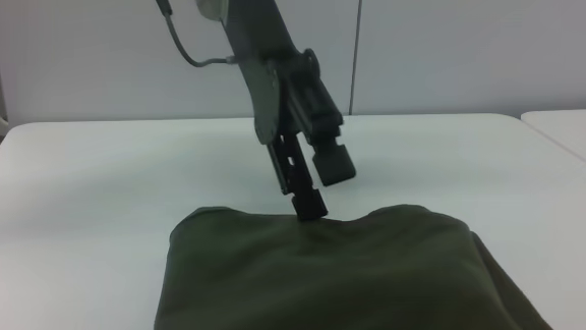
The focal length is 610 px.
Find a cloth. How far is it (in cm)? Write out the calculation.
Location: (386, 317)
Opposite edges: (158, 313), (537, 313)
Span in pixels = 537 − 158 = 379 px
Real span ≈ 23.7 cm
Depth = focal length × real span ÷ span in pixels = 610 × 23.7 ÷ 379 = 38.1 cm
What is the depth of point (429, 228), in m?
0.48
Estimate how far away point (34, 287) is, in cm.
42.1
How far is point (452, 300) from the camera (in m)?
0.39
